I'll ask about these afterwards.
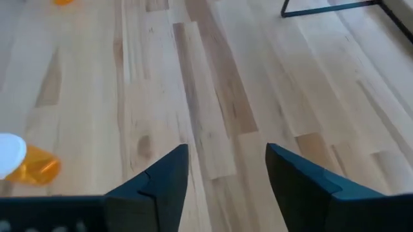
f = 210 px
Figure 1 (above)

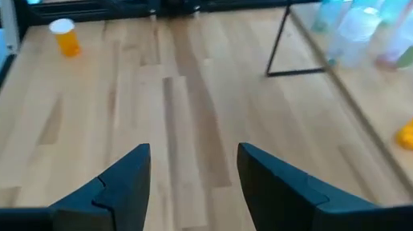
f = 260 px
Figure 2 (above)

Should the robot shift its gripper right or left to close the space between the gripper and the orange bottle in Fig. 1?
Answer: left
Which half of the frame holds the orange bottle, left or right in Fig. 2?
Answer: right
